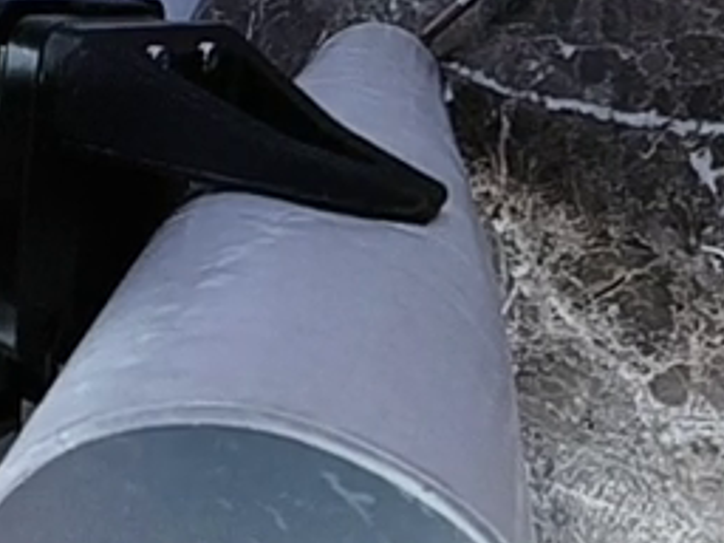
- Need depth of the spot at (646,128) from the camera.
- Approximately 36.9 cm.
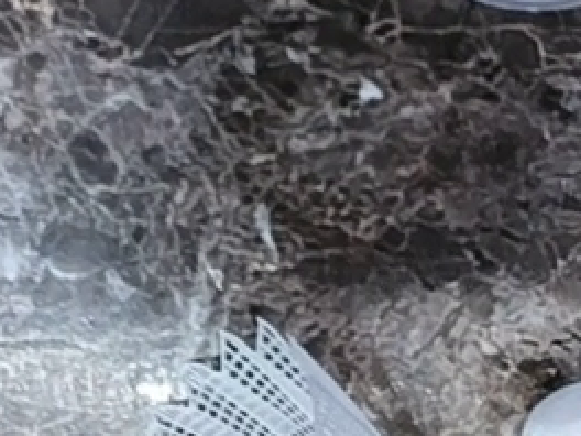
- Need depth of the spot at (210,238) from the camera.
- Approximately 14.0 cm.
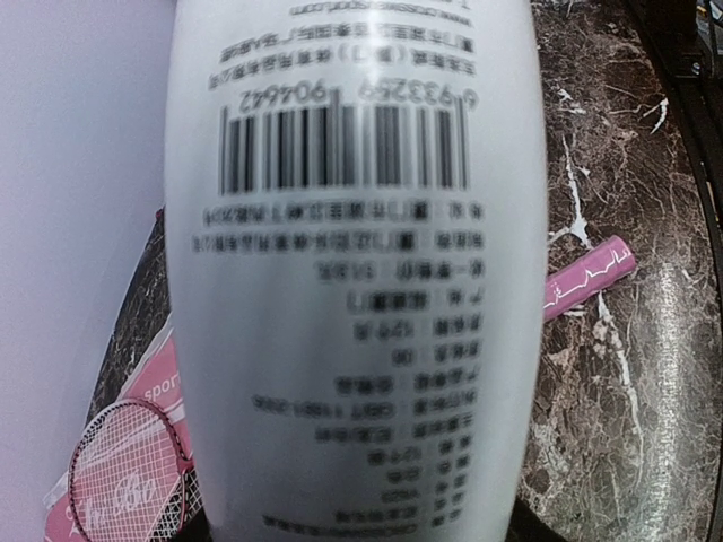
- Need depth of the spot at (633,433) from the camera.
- Approximately 18.9 cm.
